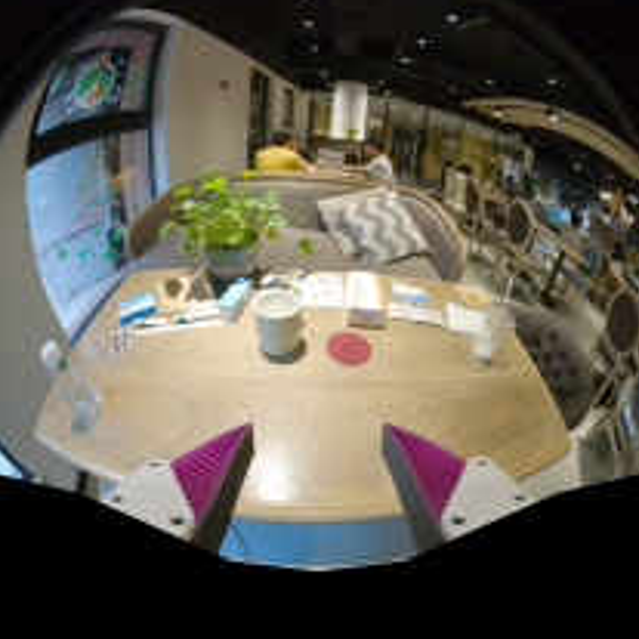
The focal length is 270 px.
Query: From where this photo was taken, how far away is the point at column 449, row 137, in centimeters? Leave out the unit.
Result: 463.0
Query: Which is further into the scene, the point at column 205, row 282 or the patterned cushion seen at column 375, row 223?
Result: patterned cushion seen at column 375, row 223
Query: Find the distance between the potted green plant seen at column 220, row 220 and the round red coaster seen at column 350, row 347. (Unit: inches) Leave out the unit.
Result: 15.7
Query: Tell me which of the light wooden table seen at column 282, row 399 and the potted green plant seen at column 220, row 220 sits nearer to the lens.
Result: light wooden table
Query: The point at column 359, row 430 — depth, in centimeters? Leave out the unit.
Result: 38.8
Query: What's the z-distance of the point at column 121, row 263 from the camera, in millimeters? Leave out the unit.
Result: 1345
